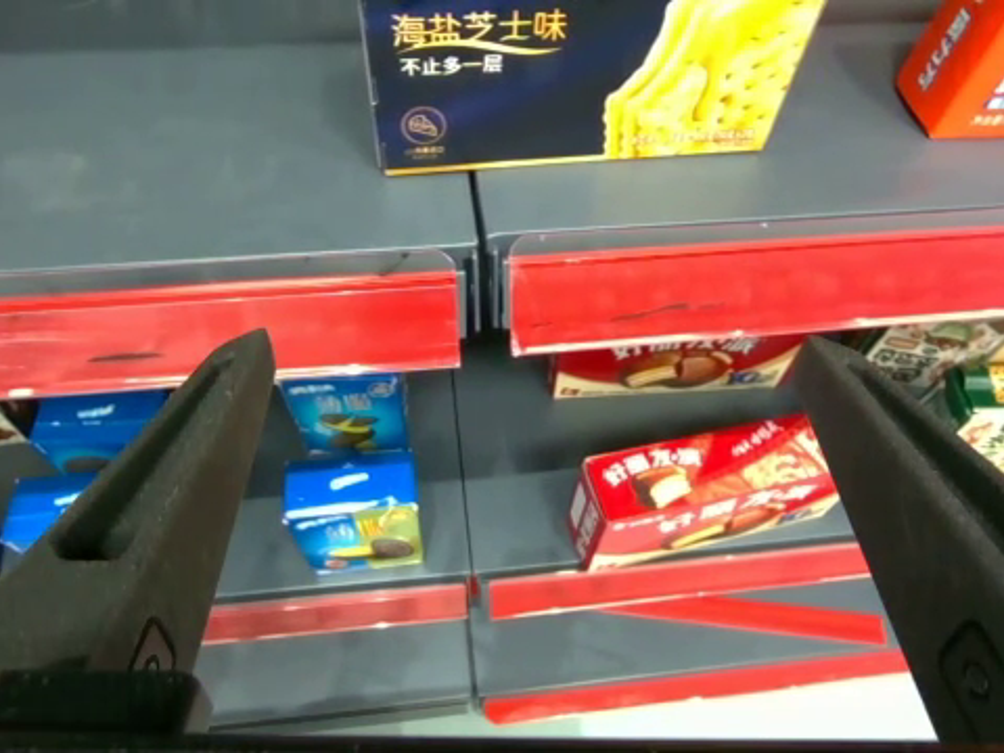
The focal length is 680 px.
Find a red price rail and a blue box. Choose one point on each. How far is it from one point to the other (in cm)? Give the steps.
Red price rail: at (139, 333), depth ≈ 24.7 cm
Blue box: at (580, 84), depth ≈ 24.4 cm
Offset in the image plane ≈ 18.4 cm
Depth offset = 24.7 - 24.4 = 0.3 cm
Distance = sqrt(offset in the image plane^2 + depth offset^2) = sqrt(18.4^2 + 0.3^2) = 18.4 cm
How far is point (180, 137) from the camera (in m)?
0.28
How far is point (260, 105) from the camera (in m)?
0.29
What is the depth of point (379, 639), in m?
0.82
